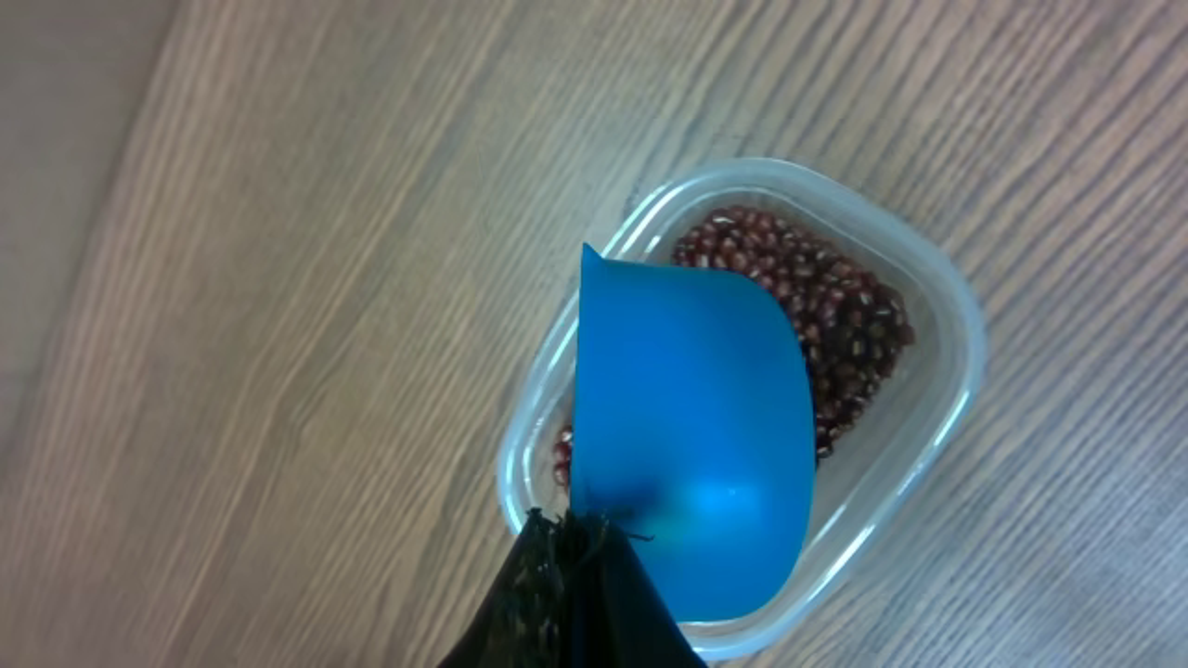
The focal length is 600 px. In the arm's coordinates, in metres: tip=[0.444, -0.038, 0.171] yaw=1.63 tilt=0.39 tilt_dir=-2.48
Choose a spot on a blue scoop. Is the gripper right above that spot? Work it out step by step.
Blue scoop: at (695, 462)
Where the gripper would land: (681, 366)
Gap right in the image ≈ 0.016 m
Gap up in the image ≈ 0.011 m, after correcting for the viewing angle (in raw pixels, the point is below the landing spot)
Image right, in the arm's axes = (cos(yaw), sin(yaw)) = (cos(1.63), sin(1.63)) = (-0.059, 0.998)
Image up, in the arm's axes = (-sin(yaw), cos(yaw)) = (-0.998, -0.059)
Move = gap right × image right + gap up × image up = 0.016 × (-0.059, 0.998) + 0.011 × (-0.998, -0.059) = (-0.012, 0.015) m
Target = tip + move = (0.444, -0.038) + (-0.012, 0.015) = (0.432, -0.023) m
Distance to move = √((-0.012)² + 0.015²) = 0.019 m
Lined up (within 0.02 m)? 0.019 < 0.02, so yes
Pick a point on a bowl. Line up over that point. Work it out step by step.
Bowl: at (880, 462)
Where the gripper would land: (681, 366)
Gap right in the image ≈ 0.068 m
Gap up in the image ≈ -0.018 m
Image right, in the arm's axes = (cos(yaw), sin(yaw)) = (cos(1.63), sin(1.63)) = (-0.059, 0.998)
Image up, in the arm's axes = (-sin(yaw), cos(yaw)) = (-0.998, -0.059)
Move = gap right × image right + gap up × image up = 0.068 × (-0.059, 0.998) + (-0.018) × (-0.998, -0.059) = (0.014, 0.069) m
Target = tip + move = (0.444, -0.038) + (0.014, 0.069) = (0.458, 0.031) m
Distance to move = √(0.014² + 0.069²) = 0.070 m
Lined up before moving (within 0.02 m)? 0.070 ≥ 0.02, so no
